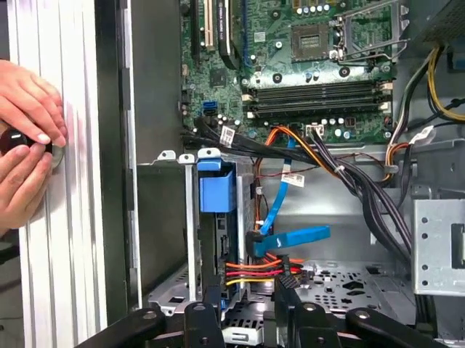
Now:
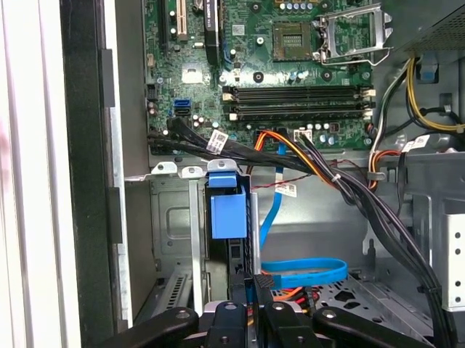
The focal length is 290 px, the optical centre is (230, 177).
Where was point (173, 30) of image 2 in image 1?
[202, 43]
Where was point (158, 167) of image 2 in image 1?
[162, 154]
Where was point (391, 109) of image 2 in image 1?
[415, 102]
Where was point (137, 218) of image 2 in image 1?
[166, 200]
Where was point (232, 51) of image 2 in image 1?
[252, 57]
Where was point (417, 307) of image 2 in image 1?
hidden
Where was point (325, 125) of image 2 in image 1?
[340, 120]
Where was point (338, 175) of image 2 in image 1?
[342, 167]
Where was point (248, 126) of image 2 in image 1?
[266, 123]
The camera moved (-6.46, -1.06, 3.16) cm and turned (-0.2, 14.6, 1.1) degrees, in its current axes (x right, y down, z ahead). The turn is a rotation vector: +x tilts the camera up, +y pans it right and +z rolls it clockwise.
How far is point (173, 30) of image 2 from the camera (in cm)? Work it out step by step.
Match in image 1: (202, 43)
Lens distortion: small
Without the rotation = (202, 43) rotated by (0.2, -14.6, -1.1) degrees = (121, 35)
Disparity in x = 121 − 173 = -52 px
Pixels from centre = 121 − 230 = -109 px
Depth = (focal length × move right − pixels from centre × move ahead) ÷ disparity = (290 × (-6.46) − (-109) × 3.16) ÷ (-52) = (-1873.4 − (-344.44)) ÷ (-52) = -1528.96 ÷ (-52) = 29.4 cm
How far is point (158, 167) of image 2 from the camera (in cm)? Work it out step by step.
Match in image 1: (162, 154)
Lens distortion: small
Without the rotation = (162, 154) rotated by (0.2, -14.6, -1.1) degrees = (77, 153)
Disparity in x = 77 − 158 = -81 px
Pixels from centre = 77 − 230 = -153 px
Depth = (focal length × move right − pixels from centre × move ahead) ÷ disparity = (290 × (-6.46) − (-153) × 3.16) ÷ (-81) = (-1873.4 − (-483.48)) ÷ (-81) = -1389.92 ÷ (-81) = 17.2 cm
